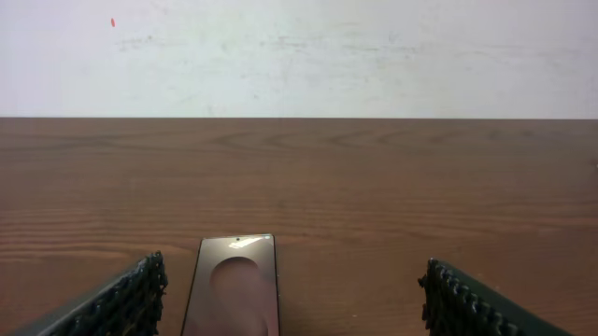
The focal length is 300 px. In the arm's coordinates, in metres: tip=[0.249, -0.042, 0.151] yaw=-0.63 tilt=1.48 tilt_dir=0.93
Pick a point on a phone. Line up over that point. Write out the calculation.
Phone: pixel (234, 295)
Going straight down, the gripper lands: below the image
Error right in the image ≈ -0.049 m
Error up in the image ≈ 0.110 m
Image right, in the arm's axes = (cos(yaw), sin(yaw)) = (cos(-0.63), sin(-0.63)) = (0.808, -0.589)
Image up, in the arm's axes = (-sin(yaw), cos(yaw)) = (0.589, 0.808)
Move = error right × image right + error up × image up = -0.049 × (0.808, -0.589) + 0.110 × (0.589, 0.808) = (0.025, 0.118) m
New position = tip + move = (0.249, -0.042) + (0.025, 0.118) = (0.274, 0.076) m
Distance to move = √(0.025² + 0.118²) = 0.121 m
Lined up already (within 0.02 m)? 0.121 ≥ 0.02, so no
